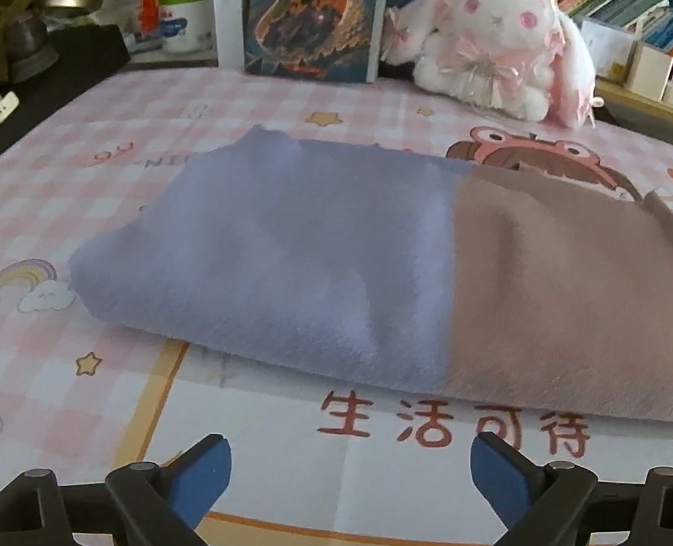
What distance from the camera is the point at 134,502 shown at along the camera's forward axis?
0.251 feet

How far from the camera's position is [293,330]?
0.217 metres

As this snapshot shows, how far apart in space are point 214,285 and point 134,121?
1.096 ft

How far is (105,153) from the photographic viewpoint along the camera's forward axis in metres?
0.412

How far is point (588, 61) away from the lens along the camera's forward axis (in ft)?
1.458

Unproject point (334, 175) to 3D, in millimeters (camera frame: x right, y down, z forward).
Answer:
(-1, -65, 316)

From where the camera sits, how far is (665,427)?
0.205m

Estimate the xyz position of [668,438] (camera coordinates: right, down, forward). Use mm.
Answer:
(177, 84, 199)

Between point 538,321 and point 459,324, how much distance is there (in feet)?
0.136

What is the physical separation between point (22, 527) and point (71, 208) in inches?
13.00

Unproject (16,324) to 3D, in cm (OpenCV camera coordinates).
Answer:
(-20.0, 2.7, 25.0)

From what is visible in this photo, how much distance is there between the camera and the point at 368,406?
8.58 inches

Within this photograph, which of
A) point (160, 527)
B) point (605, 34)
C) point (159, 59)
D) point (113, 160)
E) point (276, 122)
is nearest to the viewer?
point (160, 527)

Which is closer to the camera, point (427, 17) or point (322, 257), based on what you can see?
point (322, 257)

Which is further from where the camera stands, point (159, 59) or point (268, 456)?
point (159, 59)

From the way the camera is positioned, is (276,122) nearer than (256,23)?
Yes

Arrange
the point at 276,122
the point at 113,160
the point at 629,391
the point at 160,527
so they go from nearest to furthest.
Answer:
the point at 160,527, the point at 629,391, the point at 113,160, the point at 276,122

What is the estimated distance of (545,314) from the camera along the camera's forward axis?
22.1 centimetres

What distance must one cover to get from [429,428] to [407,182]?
0.547 feet

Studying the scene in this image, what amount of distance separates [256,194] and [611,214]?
0.251 m

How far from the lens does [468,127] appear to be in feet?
1.514

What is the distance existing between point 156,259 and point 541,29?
435 mm

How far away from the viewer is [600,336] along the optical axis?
211mm
